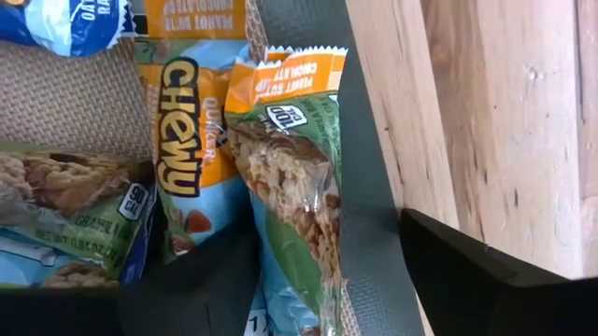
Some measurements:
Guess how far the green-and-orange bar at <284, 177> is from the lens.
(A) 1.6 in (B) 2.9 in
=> (B)
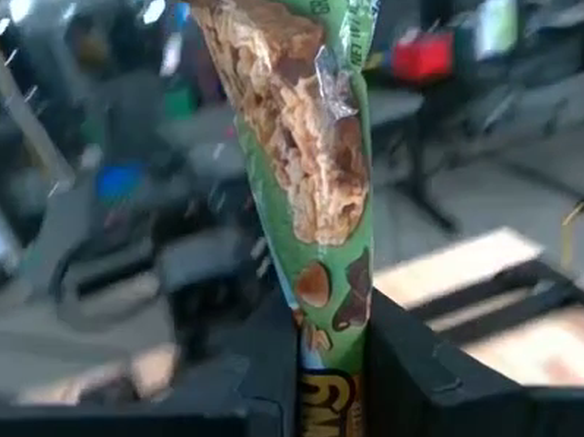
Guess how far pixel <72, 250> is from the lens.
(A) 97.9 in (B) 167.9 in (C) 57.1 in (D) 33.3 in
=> (D)
